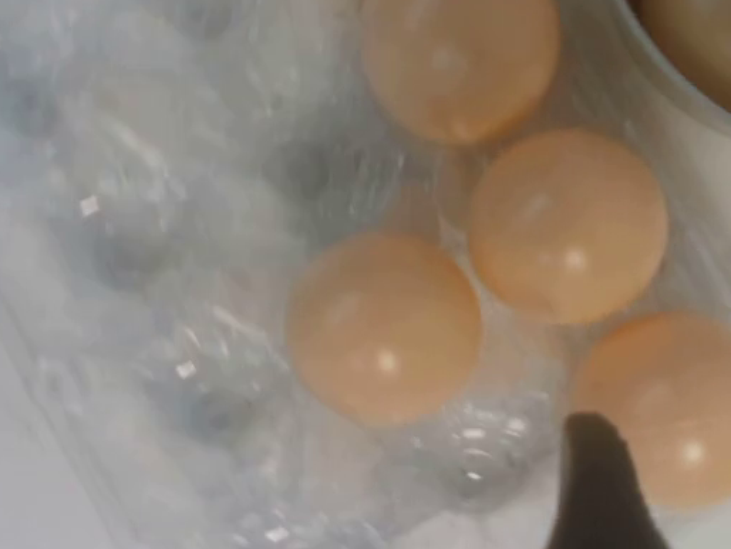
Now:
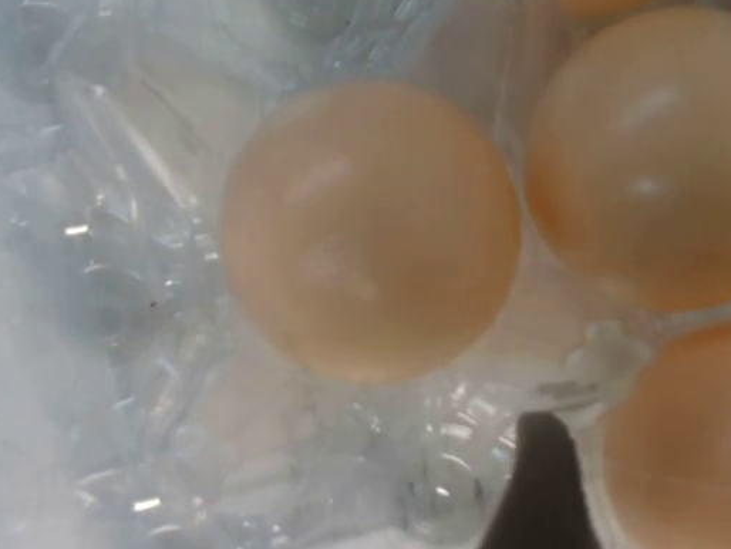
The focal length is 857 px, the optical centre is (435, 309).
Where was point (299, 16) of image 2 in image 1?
[295, 188]
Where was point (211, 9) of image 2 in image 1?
[236, 198]
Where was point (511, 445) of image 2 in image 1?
[514, 434]
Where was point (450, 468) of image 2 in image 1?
[476, 459]
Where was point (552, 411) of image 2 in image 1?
[531, 404]
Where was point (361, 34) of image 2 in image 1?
[340, 190]
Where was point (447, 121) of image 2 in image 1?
[412, 255]
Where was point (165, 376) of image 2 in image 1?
[269, 447]
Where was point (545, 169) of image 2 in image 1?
[479, 266]
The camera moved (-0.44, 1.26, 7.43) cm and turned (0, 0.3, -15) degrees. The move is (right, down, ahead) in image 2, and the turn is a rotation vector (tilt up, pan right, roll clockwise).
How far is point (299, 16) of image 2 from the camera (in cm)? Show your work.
Match in image 1: (295, 188)
Lens distortion: small
With the camera's turn undone = (295, 188) rotated by (0, -0.3, 15) degrees = (327, 155)
Disparity in y = 155 - 16 = 139 px
Pixels from centre = 155 - 309 = -154 px
Depth = (focal length * move down - pixels from centre * move ahead) / disparity = (857 * 1.26 - (-154) * 7.43) / 139 = (1079.82 - (-1144.22)) / 139 = 2224.04 / 139 = 16.0 cm
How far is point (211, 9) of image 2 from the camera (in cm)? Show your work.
Match in image 1: (236, 198)
Lens distortion: small
With the camera's turn undone = (236, 198) rotated by (0, -0.3, 15) degrees = (267, 150)
Disparity in y = 150 - 9 = 141 px
Pixels from centre = 150 - 309 = -159 px
Depth = (focal length * move down - pixels from centre * move ahead) / disparity = (857 * 1.26 - (-159) * 7.43) / 141 = (1079.82 - (-1181.37)) / 141 = 2261.19 / 141 = 16.0 cm
